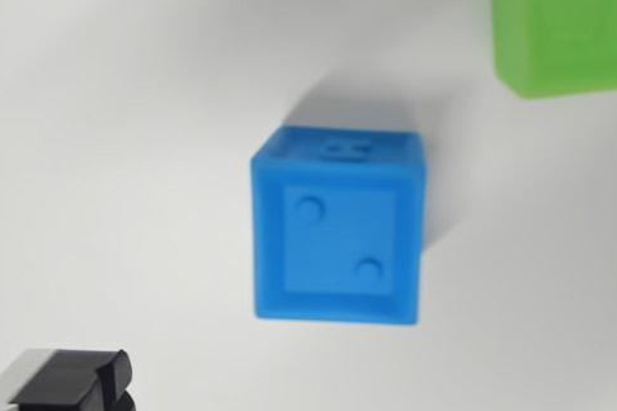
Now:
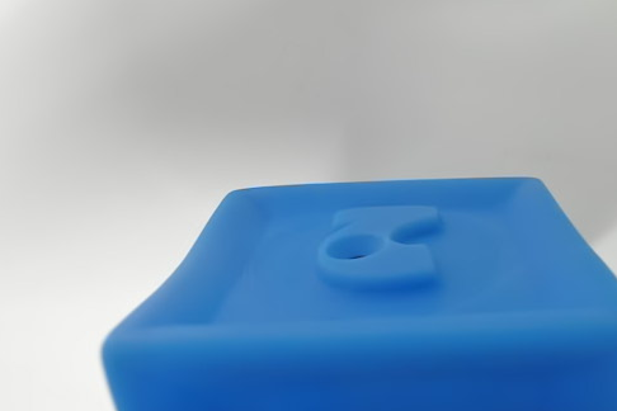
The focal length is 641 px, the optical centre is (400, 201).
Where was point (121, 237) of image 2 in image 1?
[172, 174]
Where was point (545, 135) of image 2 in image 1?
[436, 132]
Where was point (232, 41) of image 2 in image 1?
[254, 60]
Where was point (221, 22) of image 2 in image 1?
[248, 49]
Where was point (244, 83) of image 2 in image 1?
[258, 85]
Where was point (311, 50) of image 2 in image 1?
[300, 69]
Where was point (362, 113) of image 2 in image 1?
[328, 110]
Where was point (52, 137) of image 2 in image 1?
[137, 108]
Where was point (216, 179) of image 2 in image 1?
[235, 142]
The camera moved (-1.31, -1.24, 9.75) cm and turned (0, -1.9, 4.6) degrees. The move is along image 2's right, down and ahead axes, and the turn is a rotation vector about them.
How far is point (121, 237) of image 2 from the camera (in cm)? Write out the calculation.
Match in image 1: (172, 174)
Lens distortion: small
Corrected for the turn = (172, 174) rotated by (0, 1.9, -4.6) degrees = (194, 192)
Parallax in x = 194 − 121 = 73 px
Pixels from centre = 194 − 400 = -206 px
Depth = (focal length × move right − pixels from centre × move ahead) ÷ parallax = (641 × (-1.31) − (-206) × 9.75) ÷ 73 = (-839.71 − (-2008.5)) ÷ 73 = 1168.79 ÷ 73 = 16.0 cm
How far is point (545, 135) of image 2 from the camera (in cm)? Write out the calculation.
Match in image 1: (436, 132)
Lens distortion: small
Corrected for the turn = (436, 132) rotated by (0, 1.9, -4.6) degrees = (452, 128)
Parallax in x = 452 − 545 = -93 px
Pixels from centre = 452 − 400 = 52 px
Depth = (focal length × move right − pixels from centre × move ahead) ÷ parallax = (641 × (-1.31) − 52 × 9.75) ÷ (-93) = (-839.71 − 507) ÷ (-93) = -1346.71 ÷ (-93) = 14.5 cm
